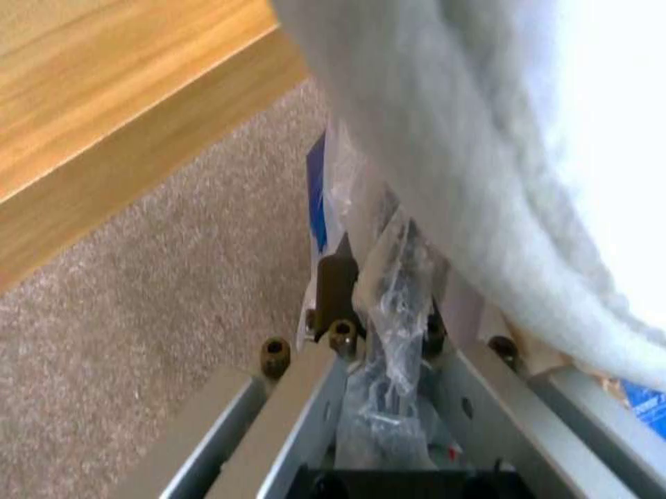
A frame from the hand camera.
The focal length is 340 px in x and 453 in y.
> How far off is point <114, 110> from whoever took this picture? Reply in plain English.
Depth: 218 millimetres.
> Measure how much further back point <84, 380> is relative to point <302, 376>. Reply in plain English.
That's about 185 millimetres.
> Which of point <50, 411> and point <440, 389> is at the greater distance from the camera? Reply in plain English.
It's point <50, 411>.
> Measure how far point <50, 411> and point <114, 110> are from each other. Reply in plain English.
roughly 184 millimetres
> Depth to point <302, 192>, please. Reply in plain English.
The depth is 336 millimetres.
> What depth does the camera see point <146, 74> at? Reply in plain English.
Approximately 226 millimetres.
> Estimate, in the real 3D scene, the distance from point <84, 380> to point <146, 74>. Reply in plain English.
Close to 187 millimetres.
